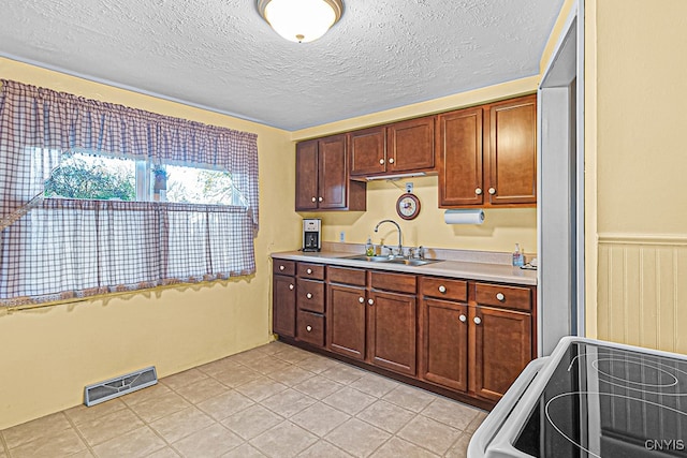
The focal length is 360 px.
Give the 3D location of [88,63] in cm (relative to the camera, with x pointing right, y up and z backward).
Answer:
(-163, 105, -232)

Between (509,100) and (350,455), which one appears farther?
(509,100)

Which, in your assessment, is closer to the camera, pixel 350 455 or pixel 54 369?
pixel 350 455

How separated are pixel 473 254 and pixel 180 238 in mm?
2440

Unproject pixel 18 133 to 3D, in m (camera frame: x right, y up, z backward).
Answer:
(-1.97, 0.58, -2.21)

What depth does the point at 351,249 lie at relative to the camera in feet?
12.6

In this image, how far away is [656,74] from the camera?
3.85 feet

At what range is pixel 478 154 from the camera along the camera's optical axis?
270cm

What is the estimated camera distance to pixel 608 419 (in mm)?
706

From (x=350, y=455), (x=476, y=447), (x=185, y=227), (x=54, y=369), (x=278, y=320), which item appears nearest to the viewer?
(x=476, y=447)

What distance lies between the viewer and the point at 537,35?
1983 mm

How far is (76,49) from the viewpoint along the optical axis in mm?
2135

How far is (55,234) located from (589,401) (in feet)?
9.51

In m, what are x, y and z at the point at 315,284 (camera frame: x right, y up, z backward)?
(-0.26, -0.52, -3.37)

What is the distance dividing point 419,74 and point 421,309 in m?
1.67

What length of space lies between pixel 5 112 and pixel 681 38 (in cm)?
324

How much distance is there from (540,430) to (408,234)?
9.15 feet

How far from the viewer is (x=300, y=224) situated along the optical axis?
13.6 ft

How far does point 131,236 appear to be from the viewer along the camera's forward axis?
2721mm

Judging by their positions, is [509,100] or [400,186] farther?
[400,186]

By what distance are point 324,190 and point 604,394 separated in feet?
10.1

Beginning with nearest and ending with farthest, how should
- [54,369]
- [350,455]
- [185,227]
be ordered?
[350,455] → [54,369] → [185,227]

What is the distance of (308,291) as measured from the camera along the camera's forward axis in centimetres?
343
